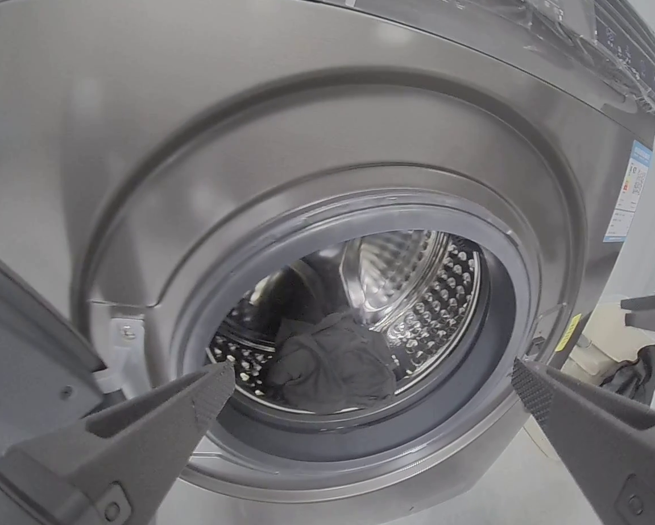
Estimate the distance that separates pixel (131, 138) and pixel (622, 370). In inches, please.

29.8

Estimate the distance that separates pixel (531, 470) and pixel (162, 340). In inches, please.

33.3

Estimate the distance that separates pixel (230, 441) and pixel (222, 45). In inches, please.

11.9

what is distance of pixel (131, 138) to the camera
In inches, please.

4.8

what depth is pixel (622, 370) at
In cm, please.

38.7

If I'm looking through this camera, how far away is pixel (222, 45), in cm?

10.9

